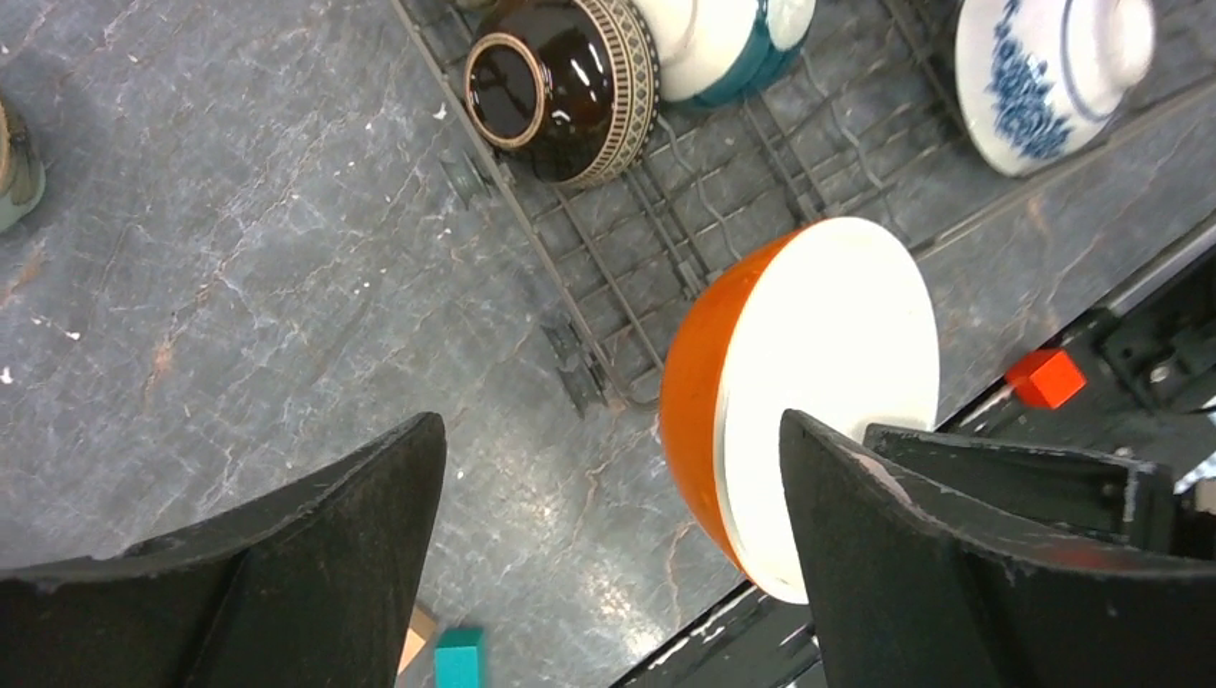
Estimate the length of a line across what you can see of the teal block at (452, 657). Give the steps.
Physical size ≈ 2.9 cm
Edges: (433, 657), (483, 657)
Size in pixels = 483 - 433 = 50 px
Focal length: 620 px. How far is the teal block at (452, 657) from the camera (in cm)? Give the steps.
Depth = focal length * physical size / size in pixels = 620 * 2.9 / 50 = 36.0 cm
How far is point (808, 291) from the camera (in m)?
0.213
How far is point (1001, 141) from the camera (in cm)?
33.7
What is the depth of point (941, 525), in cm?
7.9
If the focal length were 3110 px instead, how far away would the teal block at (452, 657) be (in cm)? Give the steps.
Depth = focal length * physical size / size in pixels = 3110 * 2.9 / 50 = 180.4 cm
